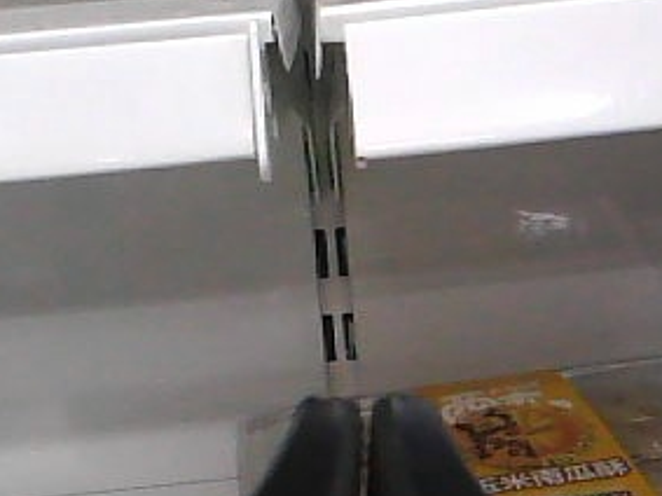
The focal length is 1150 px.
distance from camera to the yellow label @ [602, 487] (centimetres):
46.1
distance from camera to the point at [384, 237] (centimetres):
63.4
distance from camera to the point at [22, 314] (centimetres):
64.8
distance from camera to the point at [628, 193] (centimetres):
62.7
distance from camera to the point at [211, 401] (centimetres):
66.3
